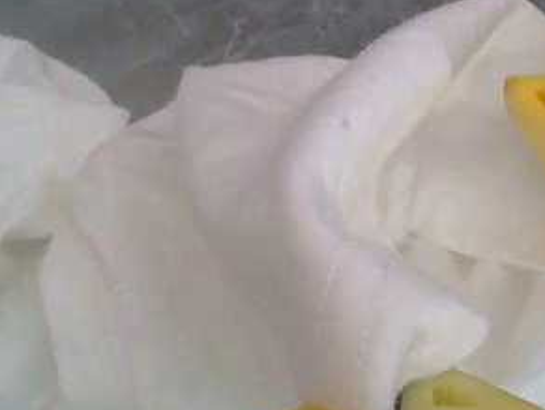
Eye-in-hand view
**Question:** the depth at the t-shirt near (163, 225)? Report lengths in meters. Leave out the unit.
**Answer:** 0.223

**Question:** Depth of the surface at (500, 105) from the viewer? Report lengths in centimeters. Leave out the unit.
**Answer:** 17.3

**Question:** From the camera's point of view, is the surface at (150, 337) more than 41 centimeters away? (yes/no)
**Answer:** no

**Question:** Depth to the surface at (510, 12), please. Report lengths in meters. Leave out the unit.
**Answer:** 0.179

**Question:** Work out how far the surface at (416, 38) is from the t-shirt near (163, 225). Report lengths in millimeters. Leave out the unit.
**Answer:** 105

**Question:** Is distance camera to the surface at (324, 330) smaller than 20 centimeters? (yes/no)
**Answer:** yes

